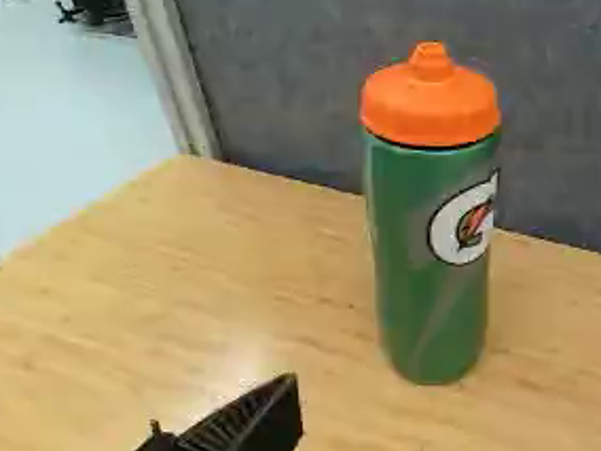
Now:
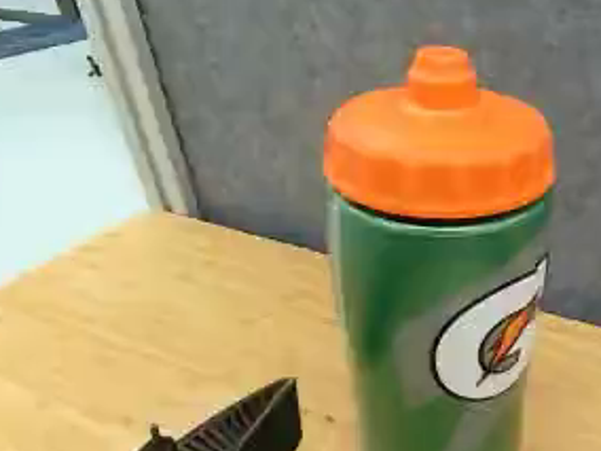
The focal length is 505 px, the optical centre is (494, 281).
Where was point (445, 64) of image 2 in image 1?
[433, 54]
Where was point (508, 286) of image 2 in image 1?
[473, 188]
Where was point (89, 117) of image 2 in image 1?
[69, 65]
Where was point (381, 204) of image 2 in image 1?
[396, 137]
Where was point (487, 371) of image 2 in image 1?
[462, 244]
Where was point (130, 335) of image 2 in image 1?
[187, 251]
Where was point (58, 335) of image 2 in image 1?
[130, 252]
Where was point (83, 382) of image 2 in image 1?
[159, 284]
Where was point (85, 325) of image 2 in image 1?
[150, 244]
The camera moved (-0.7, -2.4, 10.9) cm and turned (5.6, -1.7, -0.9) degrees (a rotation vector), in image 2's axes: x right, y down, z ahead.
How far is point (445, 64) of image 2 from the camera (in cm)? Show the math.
Same point in image 1: (433, 54)
Lens distortion: small
Without the rotation = (433, 54) rotated by (-5.6, 1.7, 0.9) degrees = (453, 111)
Disparity in y = 111 - 64 = 47 px
Pixels from centre = 111 - 281 = -170 px
Depth = (focal length × move down - pixels from centre × move ahead) / disparity = (505 × (-2.4) - (-170) × 10.9) / 47 = (-1212 - (-1853)) / 47 = 641 / 47 = 13.6 cm
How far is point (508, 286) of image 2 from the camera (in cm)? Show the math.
Same point in image 1: (473, 188)
Lens distortion: small
Without the rotation = (473, 188) rotated by (-5.6, 1.7, 0.9) degrees = (489, 238)
Disparity in y = 238 - 286 = -48 px
Pixels from centre = 238 - 281 = -43 px
Depth = (focal length × move down - pixels from centre × move ahead) / disparity = (505 × (-2.4) - (-43) × 10.9) / (-48) = (-1212 - (-468.7)) / (-48) = -743.3 / (-48) = 15.5 cm
